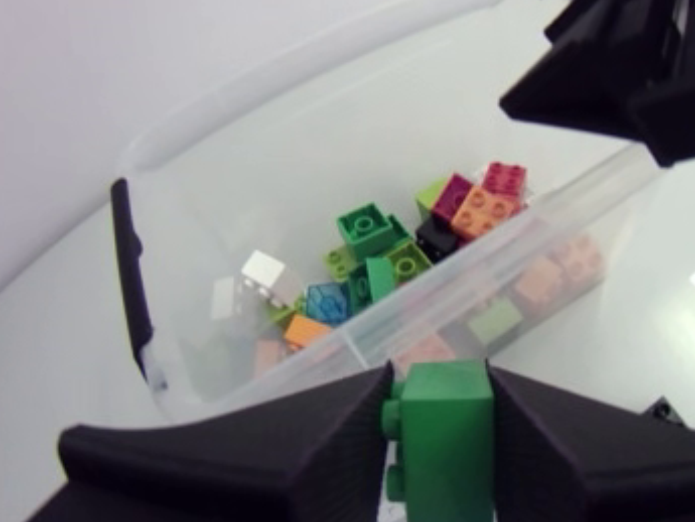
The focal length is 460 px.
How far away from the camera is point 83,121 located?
0.454 m

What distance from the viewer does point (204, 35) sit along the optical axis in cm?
45.4

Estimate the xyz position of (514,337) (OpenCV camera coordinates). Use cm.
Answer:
(10.9, 5.1, 28.4)

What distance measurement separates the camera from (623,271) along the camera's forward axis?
0.294m

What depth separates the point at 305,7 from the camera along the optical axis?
47.7 cm

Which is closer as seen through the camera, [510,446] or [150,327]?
[510,446]

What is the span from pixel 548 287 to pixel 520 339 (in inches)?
3.03

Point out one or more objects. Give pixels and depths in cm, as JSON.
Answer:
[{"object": "green brick", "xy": [454, 456], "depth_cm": 8.8}, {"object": "black clip handle", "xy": [123, 273], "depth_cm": 17.4}]

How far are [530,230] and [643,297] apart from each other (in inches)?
8.32

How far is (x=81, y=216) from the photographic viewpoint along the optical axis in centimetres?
53.4

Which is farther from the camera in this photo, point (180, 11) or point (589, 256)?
point (180, 11)

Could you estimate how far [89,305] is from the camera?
44.0 centimetres

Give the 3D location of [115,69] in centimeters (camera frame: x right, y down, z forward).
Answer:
(-26.8, -20.6, 43.2)

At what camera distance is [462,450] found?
3.46 inches

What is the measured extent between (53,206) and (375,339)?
546mm

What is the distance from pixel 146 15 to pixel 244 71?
0.902ft

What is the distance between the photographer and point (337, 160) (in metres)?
0.303

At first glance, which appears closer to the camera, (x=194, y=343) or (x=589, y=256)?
(x=194, y=343)
